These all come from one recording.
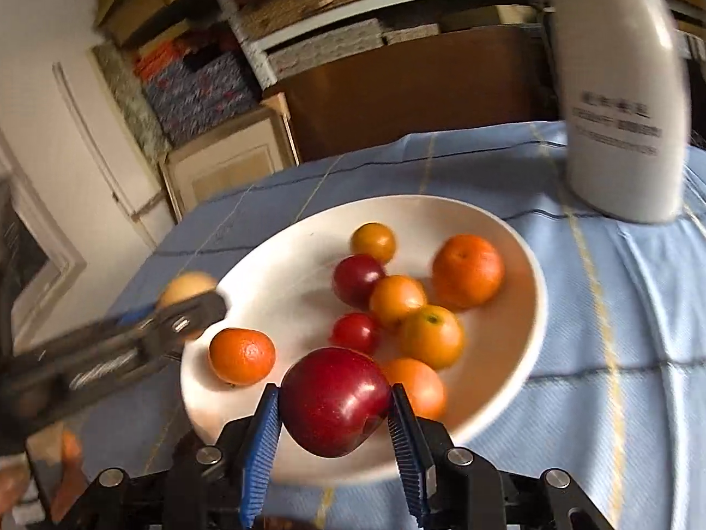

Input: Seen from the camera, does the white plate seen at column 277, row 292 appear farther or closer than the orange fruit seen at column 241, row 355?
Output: Farther.
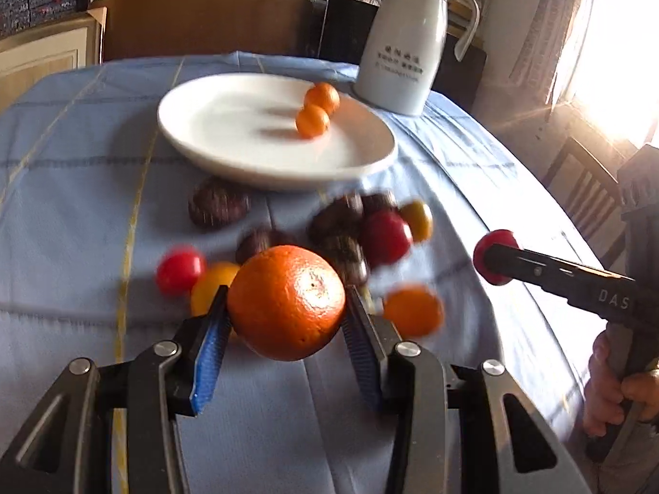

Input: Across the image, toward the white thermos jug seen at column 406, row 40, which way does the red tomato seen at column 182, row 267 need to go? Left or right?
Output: Right.
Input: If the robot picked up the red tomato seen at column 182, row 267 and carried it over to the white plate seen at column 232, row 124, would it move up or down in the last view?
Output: Up.
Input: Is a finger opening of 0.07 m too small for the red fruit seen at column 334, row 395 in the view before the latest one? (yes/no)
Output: No.
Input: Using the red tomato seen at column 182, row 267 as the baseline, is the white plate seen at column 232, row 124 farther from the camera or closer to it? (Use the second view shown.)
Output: Farther.
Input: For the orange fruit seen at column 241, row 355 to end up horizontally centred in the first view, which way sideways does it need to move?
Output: Right.
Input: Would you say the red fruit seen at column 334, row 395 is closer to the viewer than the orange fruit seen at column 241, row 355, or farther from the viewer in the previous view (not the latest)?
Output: Closer.
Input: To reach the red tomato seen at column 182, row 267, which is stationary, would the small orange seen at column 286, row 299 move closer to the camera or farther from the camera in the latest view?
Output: Farther.
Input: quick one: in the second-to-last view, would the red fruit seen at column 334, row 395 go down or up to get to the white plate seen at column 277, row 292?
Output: Up.
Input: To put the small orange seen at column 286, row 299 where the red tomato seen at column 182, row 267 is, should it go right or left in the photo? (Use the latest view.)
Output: Left.
